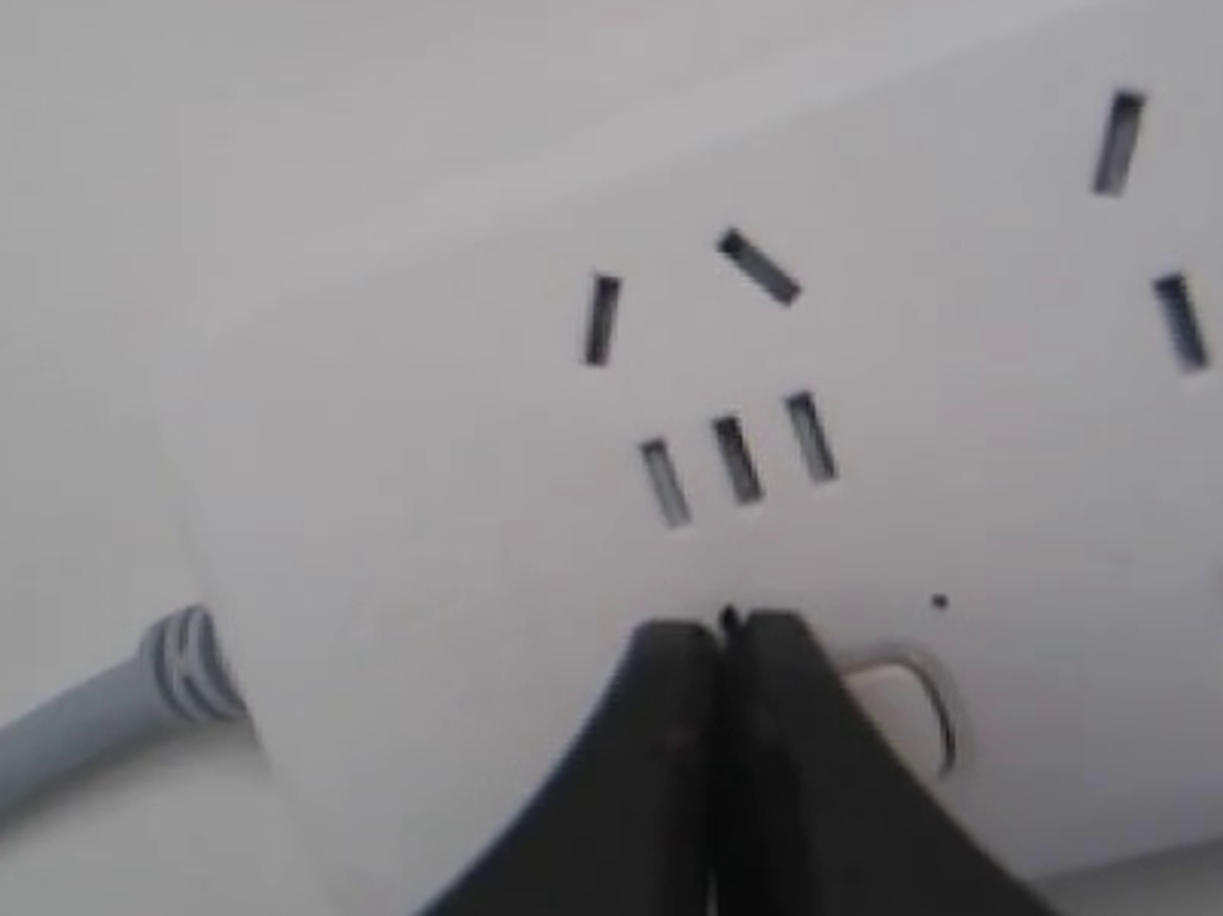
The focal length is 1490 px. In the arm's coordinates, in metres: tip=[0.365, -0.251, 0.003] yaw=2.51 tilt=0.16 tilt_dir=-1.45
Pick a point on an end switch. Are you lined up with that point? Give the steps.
End switch: pixel (908, 713)
Where the gripper would land: (742, 652)
Offset right in the image ~ 0.016 m
Offset up in the image ~ 0.005 m, ignoring height (the point only appears below the landing spot because of the viewpoint)
Image right, in the arm's axes = (cos(yaw), sin(yaw)) = (cos(2.51), sin(2.51)) = (-0.807, 0.590)
Image up, in the arm's axes = (-sin(yaw), cos(yaw)) = (-0.590, -0.807)
Move = offset right * image right + offset up * image up = 0.016 * (-0.807, 0.590) + 0.005 * (-0.590, -0.807) = (-0.016, 0.005) m
New position = tip + move = (0.365, -0.251) + (-0.016, 0.005) = (0.349, -0.246) m
Length of the move = sqrt((-0.016)**2 + 0.005**2) = 0.017 m
Lined up (within 0.02 m)? 0.017 < 0.02, so yes
